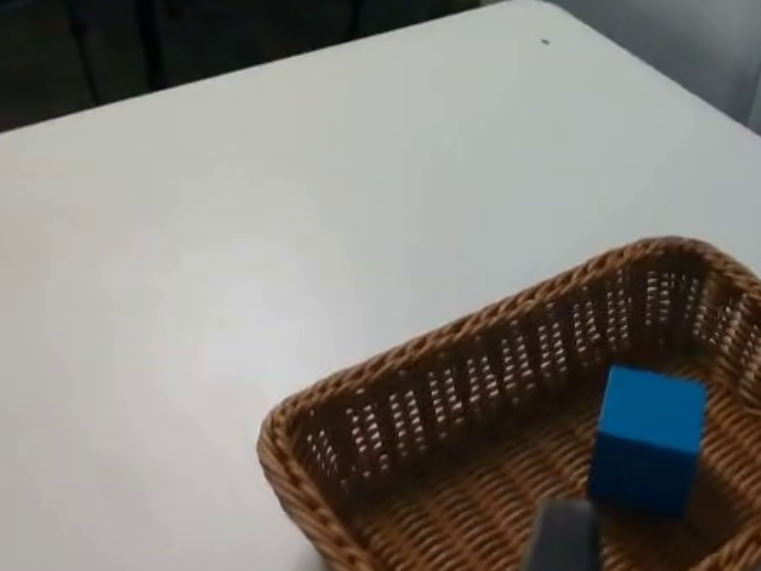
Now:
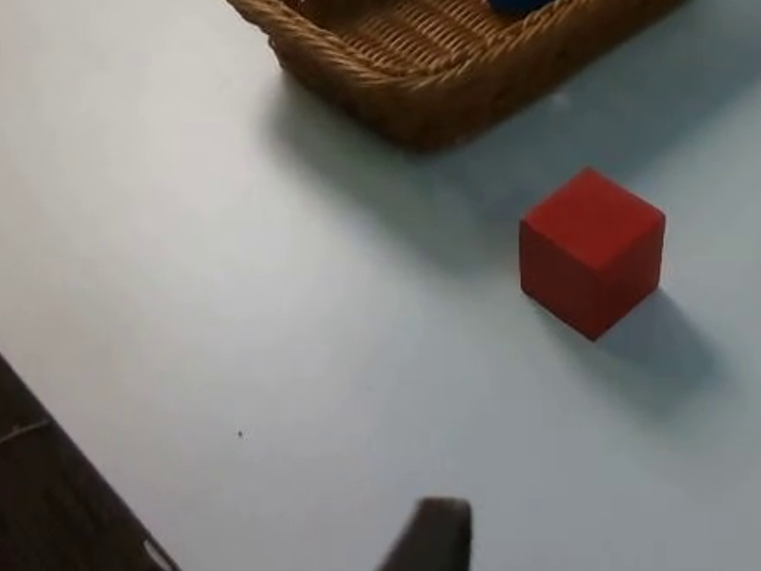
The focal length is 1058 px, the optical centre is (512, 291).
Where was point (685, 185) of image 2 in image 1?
out of view
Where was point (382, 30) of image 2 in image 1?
[454, 513]
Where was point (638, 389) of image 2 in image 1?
out of view
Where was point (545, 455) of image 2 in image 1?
out of view
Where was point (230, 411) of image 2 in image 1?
out of view
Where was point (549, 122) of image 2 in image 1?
out of view
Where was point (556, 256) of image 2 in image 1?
out of view
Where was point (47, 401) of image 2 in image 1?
out of view
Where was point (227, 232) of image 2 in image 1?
out of view
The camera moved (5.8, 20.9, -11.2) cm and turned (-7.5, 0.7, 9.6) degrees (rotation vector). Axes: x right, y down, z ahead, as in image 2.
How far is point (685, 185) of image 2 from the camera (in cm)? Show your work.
Same point in image 1: out of view, so can't triangulate
Estimated depth ≈ 58.4 cm
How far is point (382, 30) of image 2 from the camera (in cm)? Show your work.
Same point in image 1: (454, 513)
Lens distortion: small
With the camera's turn undone = (454, 513) rotated by (7.5, -0.7, -9.6) degrees = (468, 380)
Shift in y = 380 - 30 = 350 px
Pixels from centre = 380 - 291 = 89 px
Depth = (focal length · move down - pixels from centre · move ahead) / shift = (1058 · 20.9 - 89 · (-11.2)) / 350 = (22112.2 - (-996.8)) / 350 = 23109 / 350 = 66.0 cm
